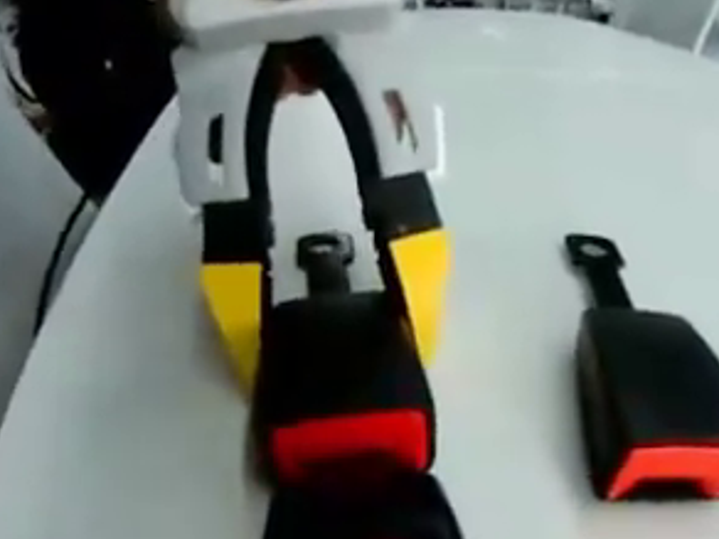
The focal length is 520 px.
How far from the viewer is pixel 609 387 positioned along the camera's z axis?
14.4 centimetres

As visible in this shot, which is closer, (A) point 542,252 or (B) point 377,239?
(B) point 377,239

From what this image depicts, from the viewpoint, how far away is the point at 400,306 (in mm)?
186

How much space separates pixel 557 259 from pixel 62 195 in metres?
0.326

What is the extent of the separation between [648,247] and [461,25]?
1006 mm

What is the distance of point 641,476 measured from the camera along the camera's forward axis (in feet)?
0.412

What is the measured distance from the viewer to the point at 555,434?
0.162 meters

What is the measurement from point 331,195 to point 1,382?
0.222 m

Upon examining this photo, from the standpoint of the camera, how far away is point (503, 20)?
48.37 inches

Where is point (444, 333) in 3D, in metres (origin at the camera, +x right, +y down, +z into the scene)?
(0.035, 0.026, 0.209)

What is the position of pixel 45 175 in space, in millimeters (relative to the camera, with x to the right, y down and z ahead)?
(-220, -76, 319)

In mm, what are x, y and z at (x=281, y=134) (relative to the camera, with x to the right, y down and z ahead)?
(-67, -120, 444)

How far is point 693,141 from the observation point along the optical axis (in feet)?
1.440

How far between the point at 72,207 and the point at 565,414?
34.1cm

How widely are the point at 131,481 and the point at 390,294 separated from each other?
4.45 inches

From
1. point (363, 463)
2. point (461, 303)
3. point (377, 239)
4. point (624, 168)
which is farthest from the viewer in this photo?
point (624, 168)

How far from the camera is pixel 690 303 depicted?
0.722ft

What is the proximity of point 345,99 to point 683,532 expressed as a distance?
0.612 feet

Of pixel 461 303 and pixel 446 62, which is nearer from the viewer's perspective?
pixel 461 303

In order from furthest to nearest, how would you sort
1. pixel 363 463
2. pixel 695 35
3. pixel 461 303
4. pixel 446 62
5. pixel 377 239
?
pixel 695 35 → pixel 446 62 → pixel 461 303 → pixel 377 239 → pixel 363 463

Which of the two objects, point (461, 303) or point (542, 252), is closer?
point (461, 303)

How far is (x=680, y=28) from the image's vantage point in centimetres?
115.3

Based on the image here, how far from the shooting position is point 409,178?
0.186 m
